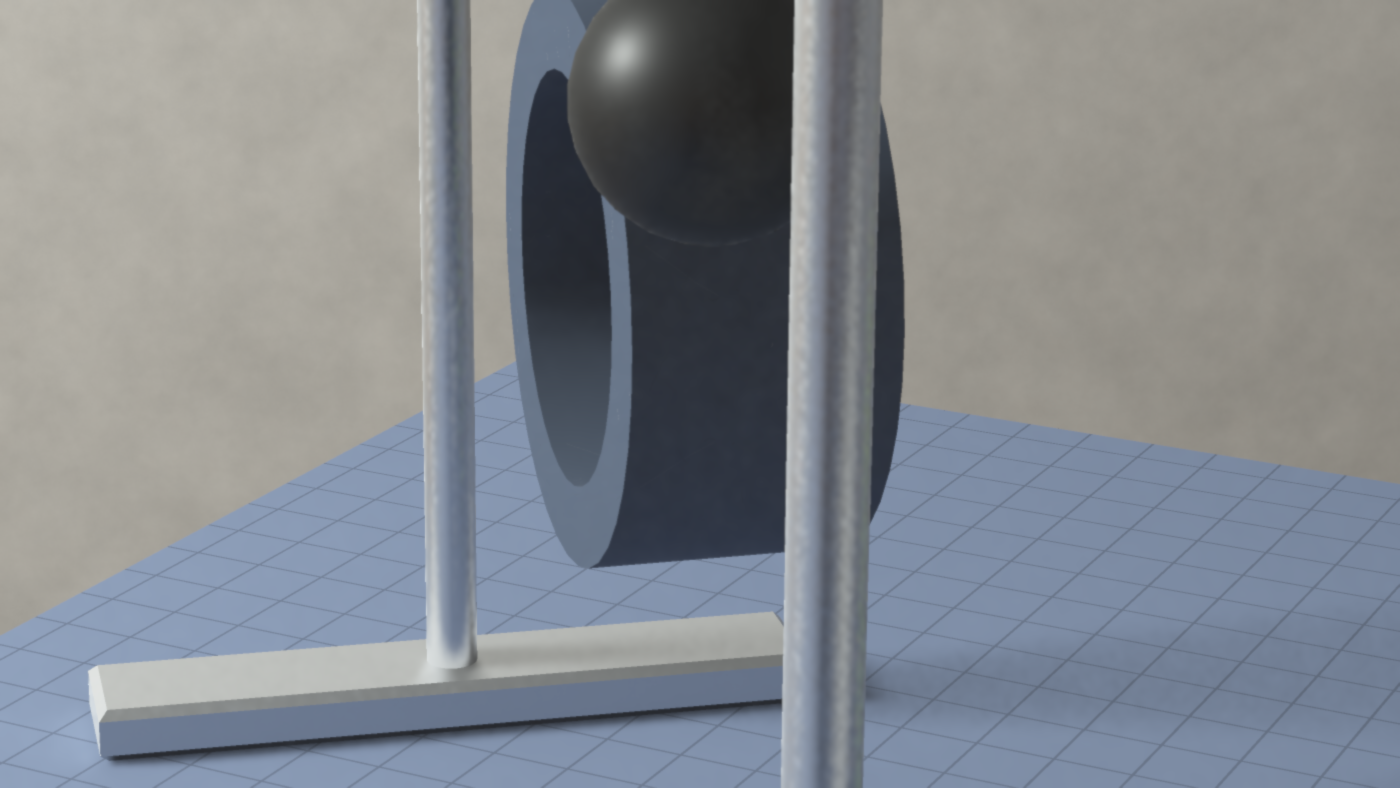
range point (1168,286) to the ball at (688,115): 253.0 centimeters
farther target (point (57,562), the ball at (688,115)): Point (57,562)
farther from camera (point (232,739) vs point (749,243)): Point (232,739)
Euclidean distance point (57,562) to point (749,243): 242.5 centimeters
